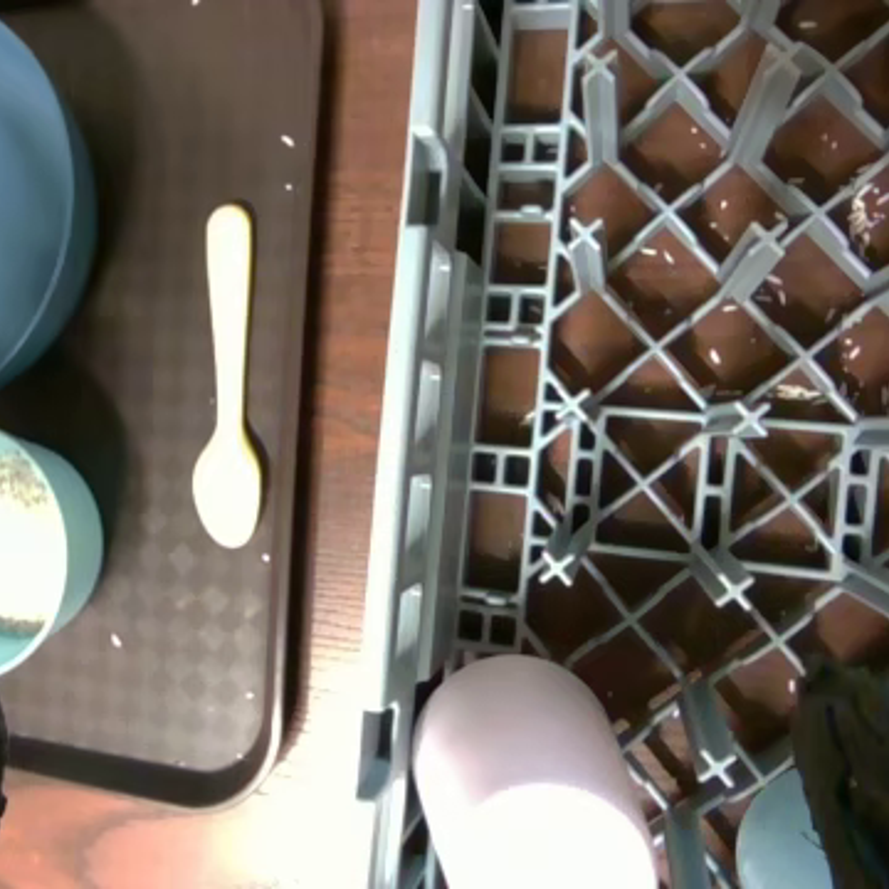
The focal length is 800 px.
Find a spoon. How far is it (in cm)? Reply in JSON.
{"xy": [228, 477], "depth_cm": 37.6}
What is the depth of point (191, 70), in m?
0.391
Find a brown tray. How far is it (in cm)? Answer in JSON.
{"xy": [139, 702], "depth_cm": 39.6}
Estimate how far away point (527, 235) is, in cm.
33.7
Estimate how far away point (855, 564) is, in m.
0.293
